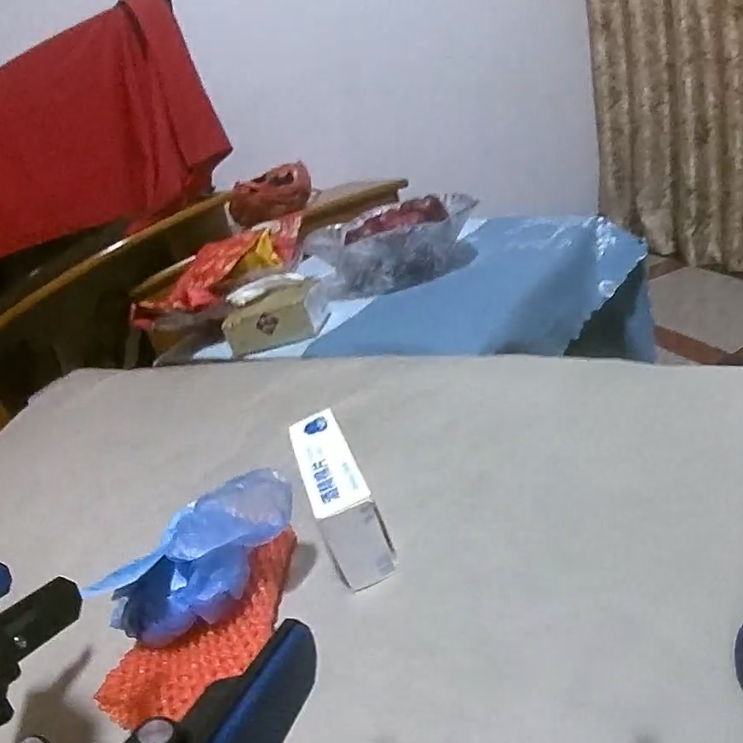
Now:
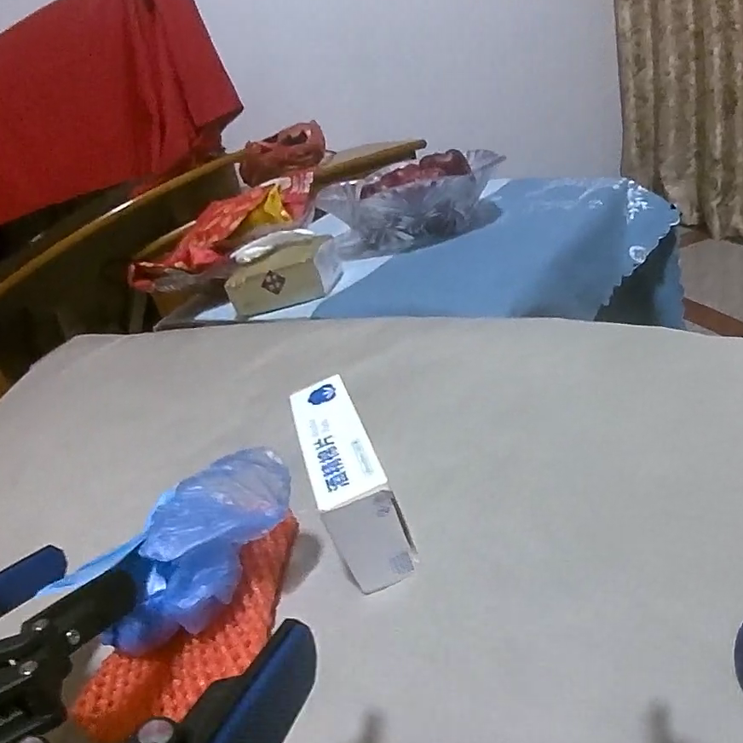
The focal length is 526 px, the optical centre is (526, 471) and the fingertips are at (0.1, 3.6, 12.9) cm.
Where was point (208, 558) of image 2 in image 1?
[223, 559]
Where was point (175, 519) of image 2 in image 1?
[196, 527]
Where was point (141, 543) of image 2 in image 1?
[166, 550]
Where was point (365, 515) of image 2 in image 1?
[354, 523]
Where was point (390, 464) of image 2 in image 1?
[375, 483]
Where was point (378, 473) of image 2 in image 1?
[363, 488]
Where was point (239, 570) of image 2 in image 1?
[248, 571]
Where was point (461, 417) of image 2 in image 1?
[438, 444]
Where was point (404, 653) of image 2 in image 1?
[388, 639]
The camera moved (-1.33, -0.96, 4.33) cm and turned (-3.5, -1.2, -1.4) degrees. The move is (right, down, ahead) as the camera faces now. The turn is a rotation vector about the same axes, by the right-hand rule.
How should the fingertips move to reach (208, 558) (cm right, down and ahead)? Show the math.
In image 1: (223, 559)
Lens distortion: noticeable, but triangulation still works here
With the camera's turn undone = (223, 559) rotated by (3.5, 1.2, 1.4) degrees = (238, 518)
Parallax in y = 518 - 558 = -40 px
Pixels from centre = 518 - 471 = 47 px
Depth = (focal length · move down - pixels from centre · move ahead) / parallax = (526 · (-0.96) - 47 · 4.33) / (-40) = (-504.96 - 203.51) / (-40) = -708.47 / (-40) = 17.7 cm
Right of the camera ≈ -12.5 cm
Down from the camera ≈ 3.4 cm
From the fingertips = (right, down, depth) - fingertips = (-12.5, 3.4, 17.7) - (0.1, 3.6, 12.9) = (-12.6, -0.2, 4.8) cm
Is that point where the fingertips would close? no
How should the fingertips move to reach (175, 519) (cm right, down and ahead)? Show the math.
In image 1: (196, 527)
Lens distortion: noticeable, but triangulation still works here
With the camera's turn undone = (196, 527) rotated by (3.5, 1.2, 1.4) degrees = (212, 486)
Parallax in x = 212 - 175 = 37 px
Pixels from centre = 212 - 526 = -314 px
Depth = (focal length · move right - pixels from centre · move ahead) / parallax = (526 · (-1.33) - (-314) · 4.33) / 37 = (-699.58 - (-1359.62)) / 37 = 660.04 / 37 = 17.8 cm
Right of the camera ≈ -14.2 cm
Down from the camera ≈ 1.9 cm
From the fingertips = (right, down, depth) - fingertips = (-14.2, 1.9, 17.8) - (0.1, 3.6, 12.9) = (-14.3, -1.7, 4.9) cm
Is that point where the fingertips would close? no
